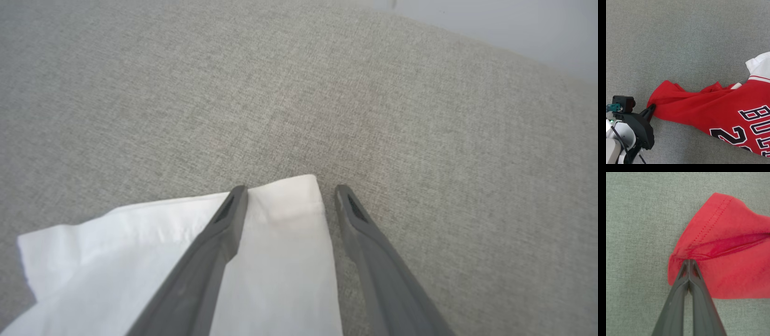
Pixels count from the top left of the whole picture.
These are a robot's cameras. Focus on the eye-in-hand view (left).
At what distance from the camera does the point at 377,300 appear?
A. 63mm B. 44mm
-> A
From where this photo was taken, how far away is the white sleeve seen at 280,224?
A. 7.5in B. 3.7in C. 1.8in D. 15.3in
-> B
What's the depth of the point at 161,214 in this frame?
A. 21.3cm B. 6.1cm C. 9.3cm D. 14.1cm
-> C
